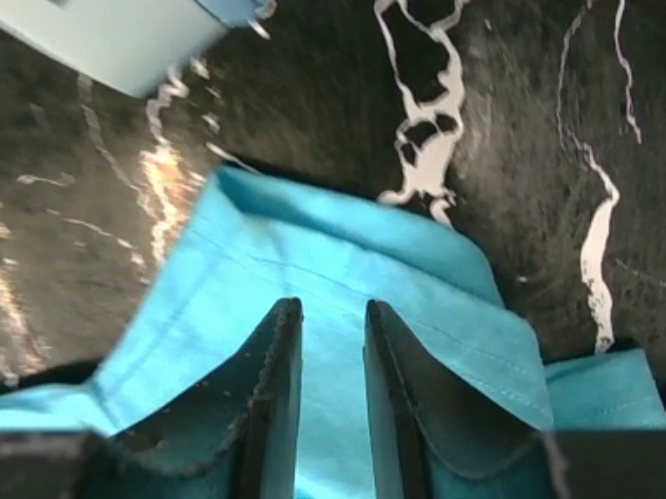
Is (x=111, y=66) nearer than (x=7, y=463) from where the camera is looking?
No

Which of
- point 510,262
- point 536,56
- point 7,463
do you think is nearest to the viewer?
point 7,463

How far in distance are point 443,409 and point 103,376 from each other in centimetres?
13.6

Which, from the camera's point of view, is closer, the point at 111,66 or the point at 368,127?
the point at 111,66

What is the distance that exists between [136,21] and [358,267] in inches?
3.83

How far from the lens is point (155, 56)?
0.323 ft

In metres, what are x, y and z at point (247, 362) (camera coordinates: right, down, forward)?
(-0.013, 0.017, 0.106)

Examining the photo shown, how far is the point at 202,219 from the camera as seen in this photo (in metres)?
0.17

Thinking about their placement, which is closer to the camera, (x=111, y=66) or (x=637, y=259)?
(x=111, y=66)

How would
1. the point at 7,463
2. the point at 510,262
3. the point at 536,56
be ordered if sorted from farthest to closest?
the point at 510,262
the point at 536,56
the point at 7,463

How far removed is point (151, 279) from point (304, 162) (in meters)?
0.06

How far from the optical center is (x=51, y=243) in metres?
0.19

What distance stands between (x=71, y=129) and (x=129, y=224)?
0.094ft

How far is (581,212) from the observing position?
174 millimetres

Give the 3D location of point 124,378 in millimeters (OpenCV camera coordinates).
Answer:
(-59, 36, 194)

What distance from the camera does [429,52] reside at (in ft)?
0.53

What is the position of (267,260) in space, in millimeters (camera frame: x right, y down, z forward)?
(-17, 3, 175)

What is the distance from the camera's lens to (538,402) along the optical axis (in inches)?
6.32

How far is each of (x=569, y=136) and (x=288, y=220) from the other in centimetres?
7.3

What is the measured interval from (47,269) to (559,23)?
14.9cm

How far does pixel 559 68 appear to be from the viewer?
0.16 m

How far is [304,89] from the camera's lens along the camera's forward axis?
0.17m

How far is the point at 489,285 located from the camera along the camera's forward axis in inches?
6.98
